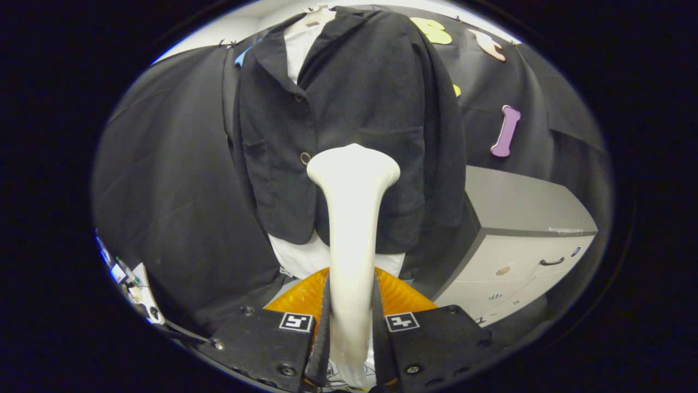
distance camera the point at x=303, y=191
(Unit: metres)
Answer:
0.301 metres
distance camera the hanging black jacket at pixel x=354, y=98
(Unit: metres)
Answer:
0.219 metres
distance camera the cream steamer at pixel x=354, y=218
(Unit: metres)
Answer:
0.127 metres
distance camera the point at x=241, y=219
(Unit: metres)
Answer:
0.871 metres
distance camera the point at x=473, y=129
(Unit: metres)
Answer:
0.532 metres
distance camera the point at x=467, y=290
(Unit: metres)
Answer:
0.287 metres
